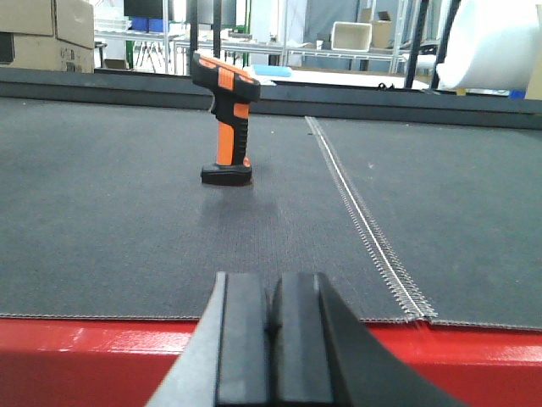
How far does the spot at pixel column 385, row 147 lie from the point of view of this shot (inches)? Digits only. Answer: 34.0
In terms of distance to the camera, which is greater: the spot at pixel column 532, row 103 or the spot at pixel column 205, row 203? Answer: spot at pixel column 532, row 103
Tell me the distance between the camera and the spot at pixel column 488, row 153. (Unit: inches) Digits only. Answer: 33.8
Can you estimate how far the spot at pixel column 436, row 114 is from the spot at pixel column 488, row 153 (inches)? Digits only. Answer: 10.9
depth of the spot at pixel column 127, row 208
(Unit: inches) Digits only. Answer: 20.5
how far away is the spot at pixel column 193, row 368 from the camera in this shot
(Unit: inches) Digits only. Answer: 3.1
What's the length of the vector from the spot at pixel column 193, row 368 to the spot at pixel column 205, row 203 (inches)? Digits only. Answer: 18.5
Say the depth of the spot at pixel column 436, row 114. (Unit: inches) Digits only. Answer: 43.5
